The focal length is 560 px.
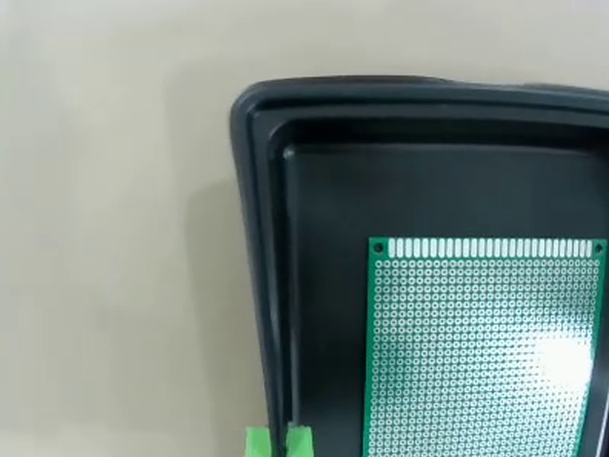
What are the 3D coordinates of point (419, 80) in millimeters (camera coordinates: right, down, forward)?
(27, -35, 127)

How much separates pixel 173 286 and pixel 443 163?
0.086 meters

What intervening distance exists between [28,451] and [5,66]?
13.1 centimetres

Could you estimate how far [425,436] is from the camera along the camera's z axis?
0.157 meters

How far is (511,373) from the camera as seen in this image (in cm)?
15.6

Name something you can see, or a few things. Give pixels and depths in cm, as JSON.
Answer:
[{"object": "tray floor", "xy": [465, 191], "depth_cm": 14.9}, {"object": "green perforated board", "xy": [480, 376], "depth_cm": 15.6}]

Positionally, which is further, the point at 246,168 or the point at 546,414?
the point at 546,414

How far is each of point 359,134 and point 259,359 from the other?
74mm

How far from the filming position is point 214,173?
16.0 cm

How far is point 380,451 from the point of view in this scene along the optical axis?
0.513 feet

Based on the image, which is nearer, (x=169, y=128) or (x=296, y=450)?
(x=296, y=450)

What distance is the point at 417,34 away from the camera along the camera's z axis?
15.7cm

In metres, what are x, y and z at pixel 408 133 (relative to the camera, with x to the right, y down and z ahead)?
(0.027, -0.025, 0.140)

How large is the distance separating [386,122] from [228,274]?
6.6cm

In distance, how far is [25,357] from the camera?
163mm

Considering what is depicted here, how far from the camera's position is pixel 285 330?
143 mm

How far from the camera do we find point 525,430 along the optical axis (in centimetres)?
15.8
